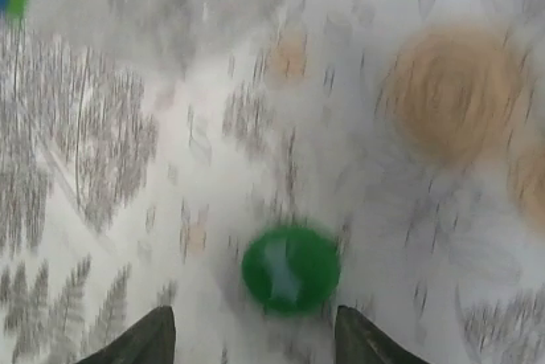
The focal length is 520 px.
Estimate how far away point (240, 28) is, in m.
0.17
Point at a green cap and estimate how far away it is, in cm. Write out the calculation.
Pixel: (290, 265)
Endpoints: (242, 270), (339, 270)
Size in the image = 339 - 242 = 97 px
Actual size ≈ 3.0 cm
Distance from the camera = focal length × actual size / size in the image = 520 × 3.0 / 97 = 16.1 cm
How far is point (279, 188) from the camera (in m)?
0.17
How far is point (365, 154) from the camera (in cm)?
15.8
